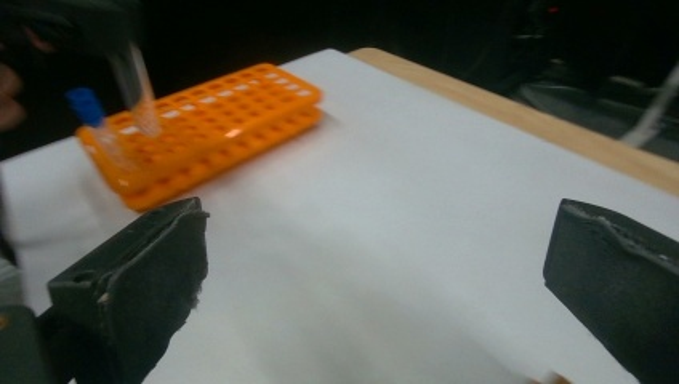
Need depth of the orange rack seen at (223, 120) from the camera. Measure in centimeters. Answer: 37.0 centimeters, roughly.
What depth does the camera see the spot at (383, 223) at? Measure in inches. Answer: It's roughly 12.6 inches from the lens.
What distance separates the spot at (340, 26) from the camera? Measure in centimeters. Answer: 149.8 centimeters from the camera.
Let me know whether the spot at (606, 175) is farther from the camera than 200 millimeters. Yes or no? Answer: yes
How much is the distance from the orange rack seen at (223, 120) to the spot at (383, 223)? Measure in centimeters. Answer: Roughly 20.1 centimeters in a straight line.
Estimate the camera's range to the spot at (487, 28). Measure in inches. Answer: Around 54.0 inches.
